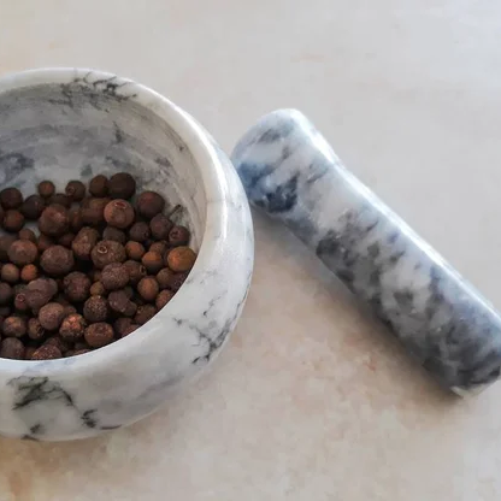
**How long does the marble pestle near (x=376, y=254) measure from end to end? A rough figure will do.**
about 9 cm

**Find the distance between the pile of peppercorns near (x=68, y=269) and the marble pestle near (x=376, y=254). A rough figure will do.**
about 8 cm

**Quick one: depth of the pile of peppercorns near (x=68, y=269)? A rough figure will do.**
about 31 cm

